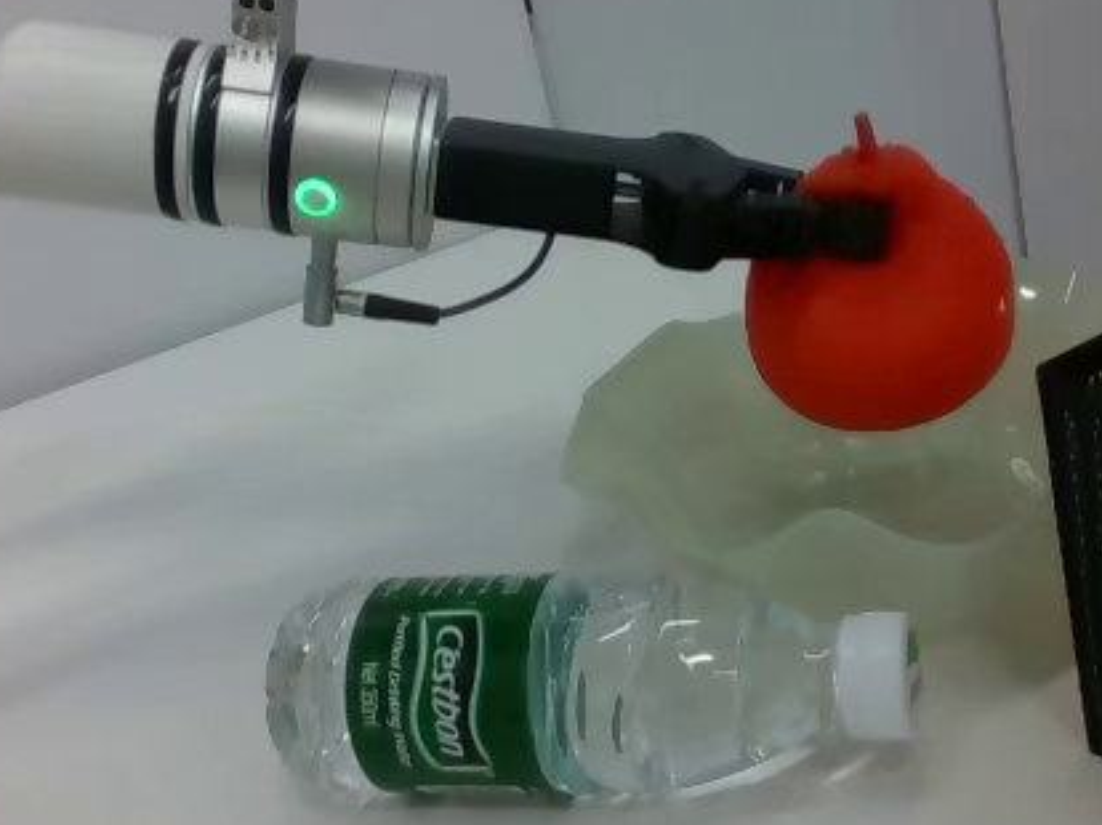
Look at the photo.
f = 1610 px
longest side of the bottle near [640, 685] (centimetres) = 18
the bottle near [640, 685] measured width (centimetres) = 6
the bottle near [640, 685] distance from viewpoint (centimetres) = 42
